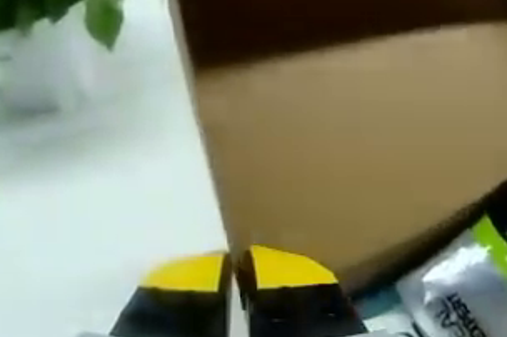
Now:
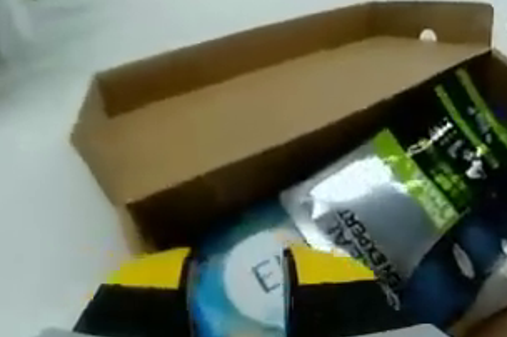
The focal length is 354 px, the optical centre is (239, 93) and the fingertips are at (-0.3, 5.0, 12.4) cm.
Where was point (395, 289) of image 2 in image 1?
out of view
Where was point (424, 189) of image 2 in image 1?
out of view
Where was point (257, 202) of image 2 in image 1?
[374, 290]
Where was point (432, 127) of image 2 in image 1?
out of view
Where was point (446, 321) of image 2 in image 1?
out of view
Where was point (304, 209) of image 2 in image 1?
[417, 296]
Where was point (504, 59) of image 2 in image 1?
out of view
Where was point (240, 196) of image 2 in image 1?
[359, 283]
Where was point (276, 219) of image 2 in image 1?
[389, 304]
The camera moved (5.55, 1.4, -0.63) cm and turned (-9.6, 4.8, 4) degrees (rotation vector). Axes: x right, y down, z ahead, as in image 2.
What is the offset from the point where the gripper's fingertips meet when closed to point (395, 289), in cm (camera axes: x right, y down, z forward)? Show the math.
Same point in image 1: out of view, so can't triangulate
Estimated depth: about 15.1 cm
Right of the camera: about 8.2 cm
Down from the camera: about 10.2 cm
Offset = (right, down, depth) - fingertips = (8.2, 10.2, 15.1) - (-0.3, 5.0, 12.4) = (8.5, 5.2, 2.7) cm
Between the fingers? no
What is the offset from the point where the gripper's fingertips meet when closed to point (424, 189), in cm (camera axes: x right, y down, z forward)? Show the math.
Same point in image 1: out of view, so can't triangulate
Estimated depth: about 18.1 cm
Right of the camera: about 10.8 cm
Down from the camera: about 5.6 cm
Offset = (right, down, depth) - fingertips = (10.8, 5.6, 18.1) - (-0.3, 5.0, 12.4) = (11.1, 0.6, 5.7) cm
Between the fingers? no
